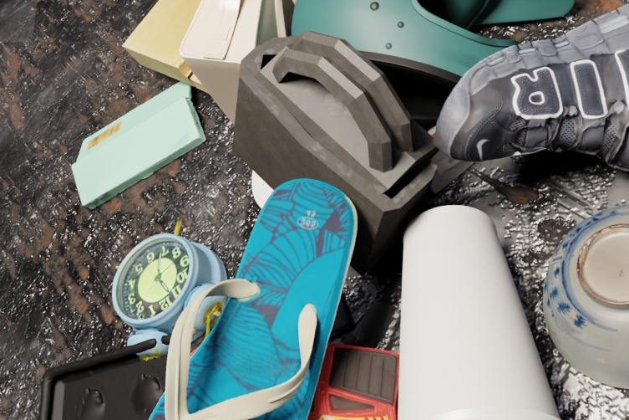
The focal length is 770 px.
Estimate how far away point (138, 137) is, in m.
0.991
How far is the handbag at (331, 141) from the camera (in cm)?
67.8
